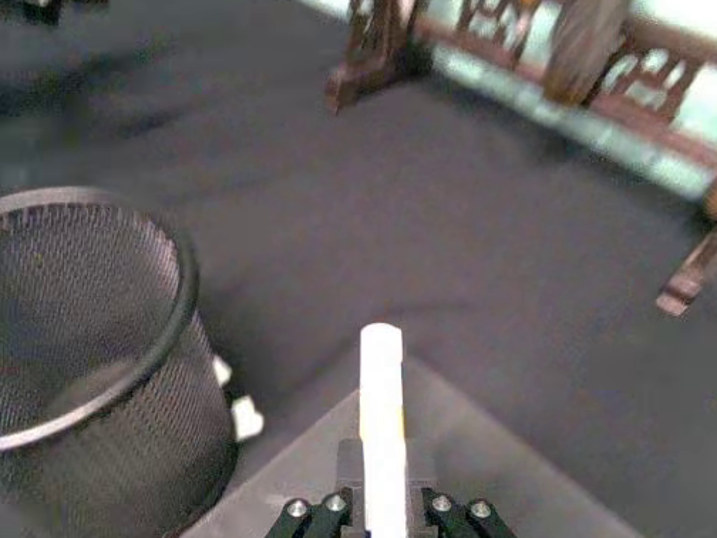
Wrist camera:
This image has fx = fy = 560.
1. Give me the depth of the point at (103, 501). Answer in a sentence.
From the lens, the point at (103, 501) is about 15.6 centimetres away.
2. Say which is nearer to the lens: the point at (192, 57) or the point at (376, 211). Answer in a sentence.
In the depth comparison of the point at (192, 57) and the point at (376, 211), the closer one is the point at (376, 211).
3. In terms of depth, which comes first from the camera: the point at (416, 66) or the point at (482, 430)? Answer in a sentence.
The point at (416, 66) and the point at (482, 430) differ in depth, and the closer of them is the point at (482, 430).
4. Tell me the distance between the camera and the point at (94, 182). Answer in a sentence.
The distance between the lens and the point at (94, 182) is 33.2 centimetres.
